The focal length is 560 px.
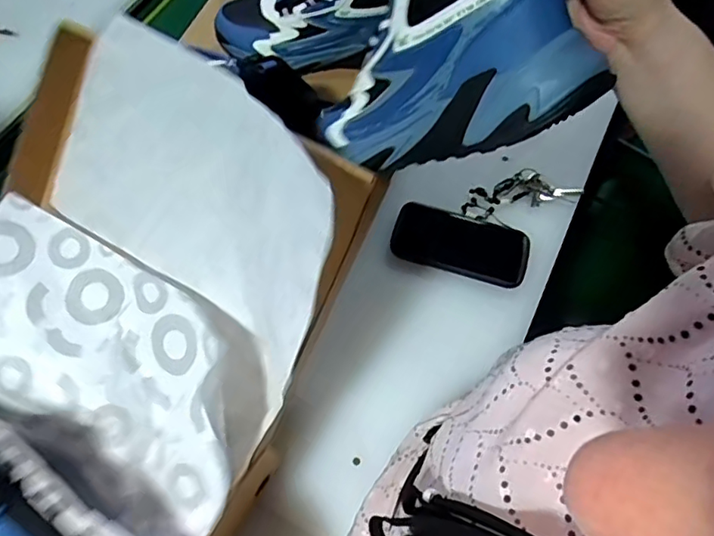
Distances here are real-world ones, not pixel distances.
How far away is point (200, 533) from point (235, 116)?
31.4 centimetres

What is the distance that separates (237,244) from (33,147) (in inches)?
8.77

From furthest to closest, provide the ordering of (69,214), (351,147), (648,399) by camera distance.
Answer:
(69,214), (351,147), (648,399)

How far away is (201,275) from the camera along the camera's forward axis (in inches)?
18.07

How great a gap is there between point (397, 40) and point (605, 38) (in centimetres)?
12.9

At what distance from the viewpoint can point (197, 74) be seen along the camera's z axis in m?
0.413

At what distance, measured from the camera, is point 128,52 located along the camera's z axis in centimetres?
43.9

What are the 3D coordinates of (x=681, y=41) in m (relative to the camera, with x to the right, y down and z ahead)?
(0.196, -0.137, 0.334)

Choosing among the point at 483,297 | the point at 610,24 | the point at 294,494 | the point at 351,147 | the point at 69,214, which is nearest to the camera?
the point at 610,24

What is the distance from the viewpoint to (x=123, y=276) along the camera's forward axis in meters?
0.464

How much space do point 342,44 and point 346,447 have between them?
0.484 meters

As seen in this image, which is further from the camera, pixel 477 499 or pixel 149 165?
pixel 149 165

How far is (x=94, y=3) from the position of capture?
89.1 cm

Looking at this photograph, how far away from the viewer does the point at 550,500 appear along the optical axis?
26.3cm

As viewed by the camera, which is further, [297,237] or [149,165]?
[149,165]

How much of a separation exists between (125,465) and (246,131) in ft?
0.917

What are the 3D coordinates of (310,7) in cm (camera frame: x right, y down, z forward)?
(-5.7, -31.7, 67.2)

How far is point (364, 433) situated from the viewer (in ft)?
2.163

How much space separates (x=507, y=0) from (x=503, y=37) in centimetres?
2.2

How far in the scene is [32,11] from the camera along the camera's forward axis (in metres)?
0.880

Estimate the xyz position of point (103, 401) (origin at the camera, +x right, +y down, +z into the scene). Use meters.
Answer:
(-0.203, 0.107, 0.447)

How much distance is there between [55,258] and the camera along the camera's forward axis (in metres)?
0.474

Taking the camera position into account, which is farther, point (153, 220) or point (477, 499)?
point (153, 220)
